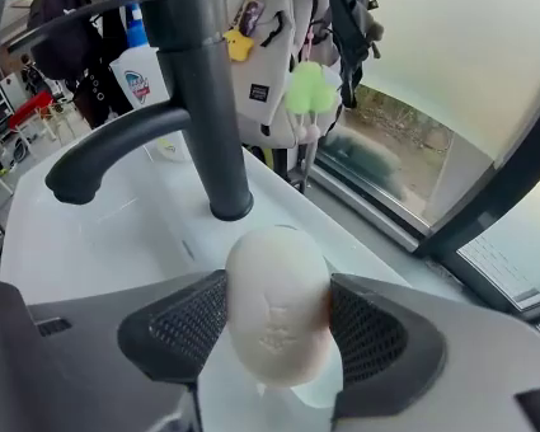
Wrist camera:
> Which of the spot at pixel column 235, row 233 or the faucet located at column 197, row 94 is the shorter distance from the camera?
The faucet located at column 197, row 94.
> Can you tell how far the spot at pixel column 330, row 226 is from the camera? Don't use digits.
Seventeen centimetres.
> Find the distance between the spot at pixel column 304, row 33 and the camera. Don't use digits.
Twenty-two centimetres.
> For this image, determine the depth of the spot at pixel column 338, row 319. Don't use digits.
Nine centimetres.
> the depth at the spot at pixel column 427, row 128? Don't use digits.
Sixty centimetres.
> How far is the spot at pixel column 330, row 226 from the faucet located at column 197, row 94? Don't use digits.
Fifteen centimetres.
> How long would a straight line from the spot at pixel column 427, row 128 to the spot at pixel column 235, row 233 be? Don't use digits.
Eighty-eight centimetres.
> Can you tell me whether the spot at pixel column 393, row 214 or the spot at pixel column 438, row 230 is closer to the camera?
The spot at pixel column 438, row 230.
